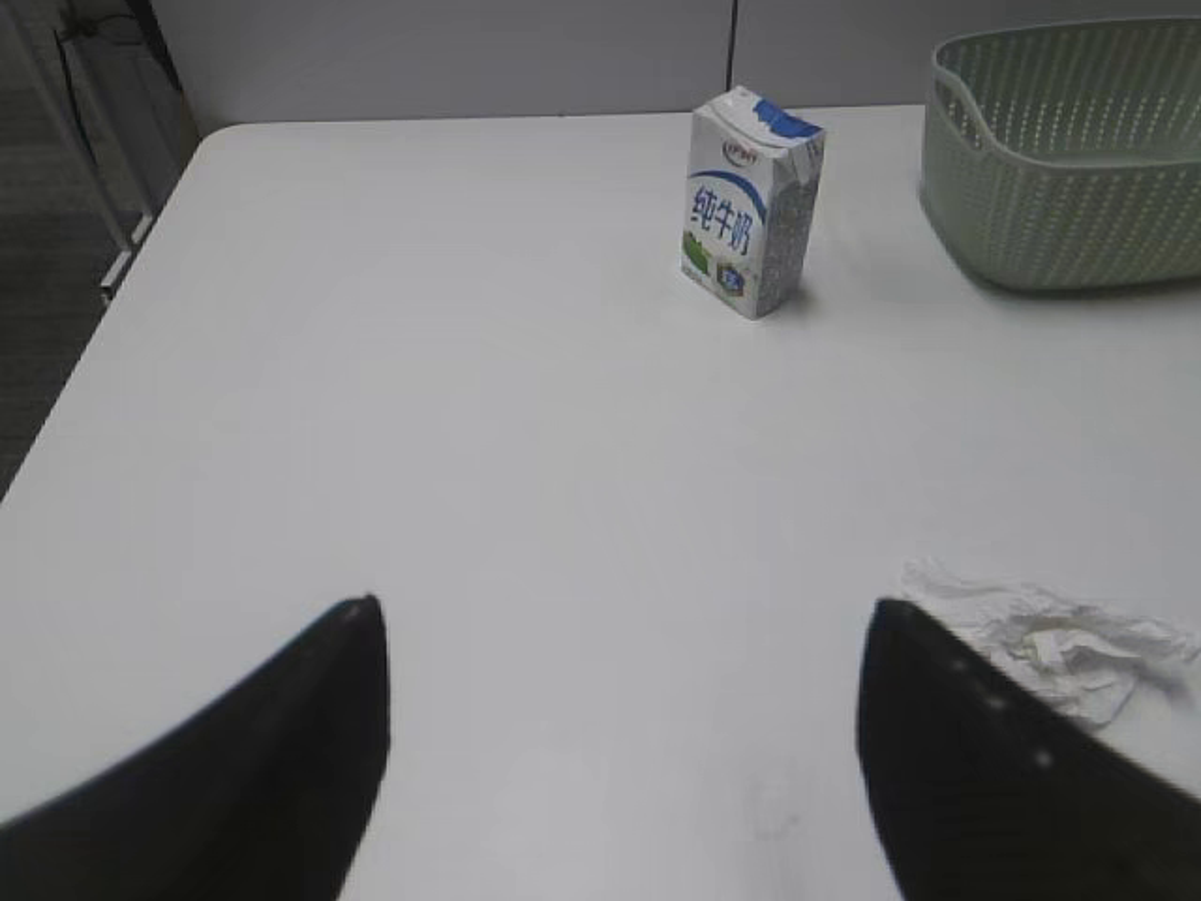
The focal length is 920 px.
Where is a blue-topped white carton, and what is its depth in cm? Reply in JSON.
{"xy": [757, 154], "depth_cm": 45.7}
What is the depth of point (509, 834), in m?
0.333
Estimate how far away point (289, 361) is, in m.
0.506
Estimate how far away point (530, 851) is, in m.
0.329
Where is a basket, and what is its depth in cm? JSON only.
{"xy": [1023, 198], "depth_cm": 48.0}
